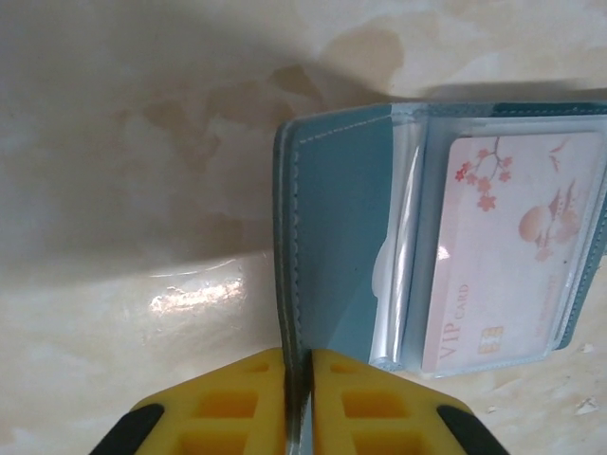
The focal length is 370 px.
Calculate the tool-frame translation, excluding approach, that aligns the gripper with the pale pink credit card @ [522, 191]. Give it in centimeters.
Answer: Right by 7.1 cm, then up by 3.1 cm
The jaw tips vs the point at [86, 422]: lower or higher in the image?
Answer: Higher
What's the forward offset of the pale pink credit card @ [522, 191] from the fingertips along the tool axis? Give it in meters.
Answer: 0.043 m
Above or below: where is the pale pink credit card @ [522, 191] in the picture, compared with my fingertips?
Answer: Above
